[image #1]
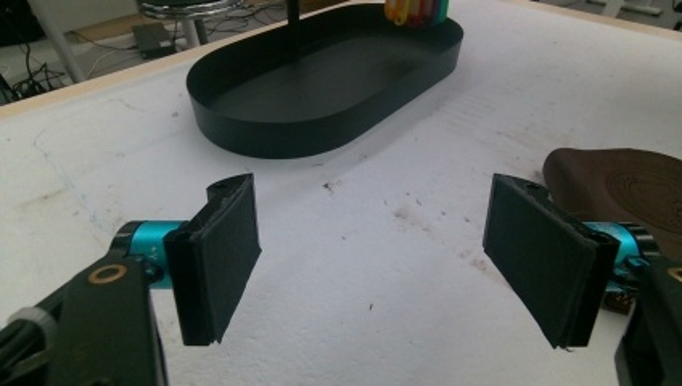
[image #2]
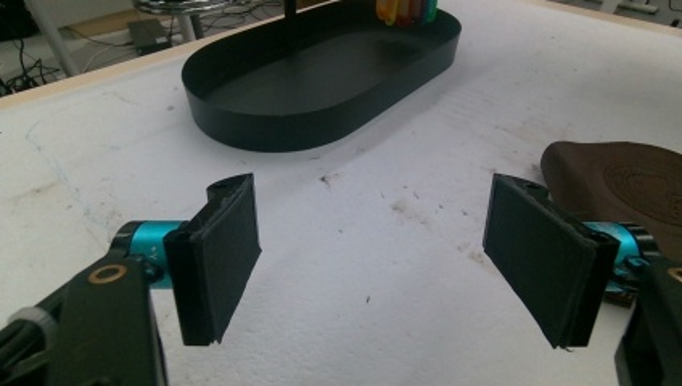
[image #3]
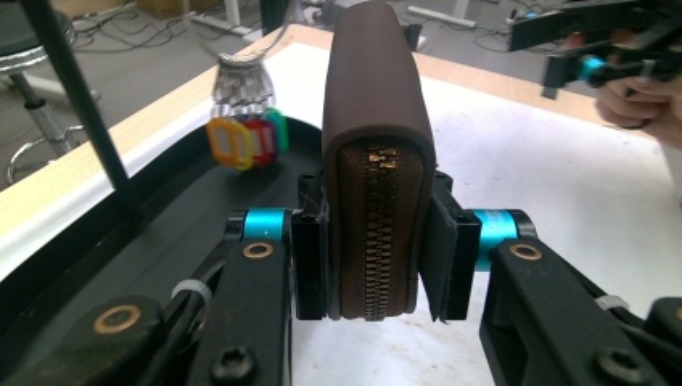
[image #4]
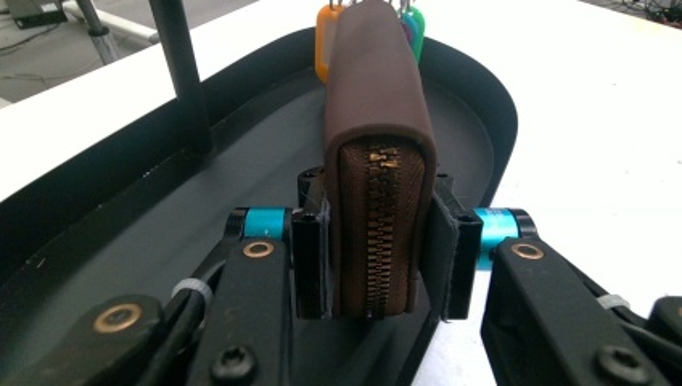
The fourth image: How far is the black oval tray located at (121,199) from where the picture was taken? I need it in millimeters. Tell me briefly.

Looks like 163 millimetres.

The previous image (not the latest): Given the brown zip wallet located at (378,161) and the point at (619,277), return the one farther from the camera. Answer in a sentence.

I'd go with the point at (619,277).

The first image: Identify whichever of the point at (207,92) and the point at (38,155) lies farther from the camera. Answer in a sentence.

The more distant is the point at (207,92).

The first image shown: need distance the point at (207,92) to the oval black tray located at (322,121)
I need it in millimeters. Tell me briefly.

128 millimetres

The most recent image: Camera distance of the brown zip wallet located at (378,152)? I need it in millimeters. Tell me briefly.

77 millimetres, roughly.

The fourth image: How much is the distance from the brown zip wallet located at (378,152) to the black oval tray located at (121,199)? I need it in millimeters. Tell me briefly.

141 millimetres

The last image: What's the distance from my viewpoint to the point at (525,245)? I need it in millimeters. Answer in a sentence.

Its depth is about 73 millimetres.

